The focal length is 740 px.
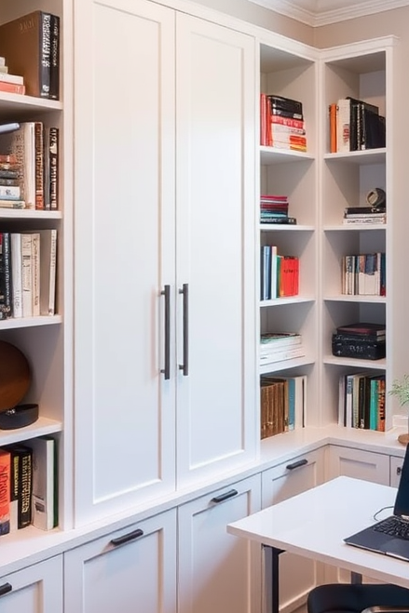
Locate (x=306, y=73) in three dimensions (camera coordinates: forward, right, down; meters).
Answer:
(3.39, 0.48, -1.09)

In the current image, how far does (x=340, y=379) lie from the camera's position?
3517 mm

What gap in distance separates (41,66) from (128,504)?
144cm

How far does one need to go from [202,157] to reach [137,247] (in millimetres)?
470

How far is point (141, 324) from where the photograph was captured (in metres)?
2.59

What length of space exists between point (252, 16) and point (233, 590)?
2.37 m

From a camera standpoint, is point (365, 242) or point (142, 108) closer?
point (142, 108)

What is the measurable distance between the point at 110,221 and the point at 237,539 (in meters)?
1.36

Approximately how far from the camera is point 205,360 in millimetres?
2829

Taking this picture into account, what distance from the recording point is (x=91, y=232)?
243 centimetres

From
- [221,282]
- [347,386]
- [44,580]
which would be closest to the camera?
[44,580]

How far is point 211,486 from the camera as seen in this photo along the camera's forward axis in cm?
278

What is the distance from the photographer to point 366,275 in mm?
3375

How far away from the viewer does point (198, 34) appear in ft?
8.98

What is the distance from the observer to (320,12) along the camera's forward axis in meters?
3.44

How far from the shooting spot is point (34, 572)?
2.26m

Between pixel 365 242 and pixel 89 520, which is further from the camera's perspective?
pixel 365 242

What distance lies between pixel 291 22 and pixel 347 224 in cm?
97

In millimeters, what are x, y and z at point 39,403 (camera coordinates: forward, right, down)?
(2477, -519, 309)

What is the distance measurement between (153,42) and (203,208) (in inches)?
24.0

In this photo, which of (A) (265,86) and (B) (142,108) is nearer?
(B) (142,108)

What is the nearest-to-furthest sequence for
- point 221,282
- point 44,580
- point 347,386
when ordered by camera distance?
1. point 44,580
2. point 221,282
3. point 347,386

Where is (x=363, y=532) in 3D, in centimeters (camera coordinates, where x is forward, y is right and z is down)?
(220, 48, 68)
